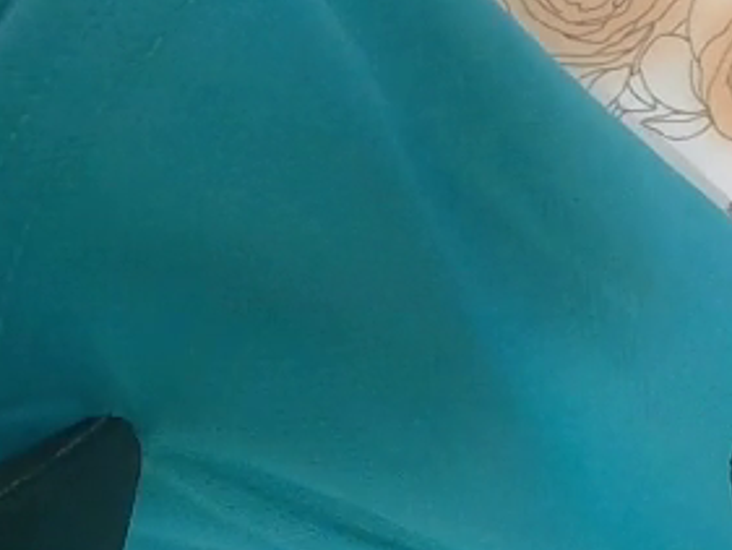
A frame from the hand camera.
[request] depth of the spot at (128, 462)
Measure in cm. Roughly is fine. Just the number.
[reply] 15
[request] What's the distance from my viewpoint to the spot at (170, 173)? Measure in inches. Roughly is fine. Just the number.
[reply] 6
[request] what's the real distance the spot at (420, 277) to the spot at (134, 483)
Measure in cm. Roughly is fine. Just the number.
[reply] 5
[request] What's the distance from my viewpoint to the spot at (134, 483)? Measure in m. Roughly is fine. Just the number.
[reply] 0.16
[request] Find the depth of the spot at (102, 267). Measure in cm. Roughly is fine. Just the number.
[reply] 15
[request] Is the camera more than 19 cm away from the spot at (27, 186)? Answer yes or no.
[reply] no
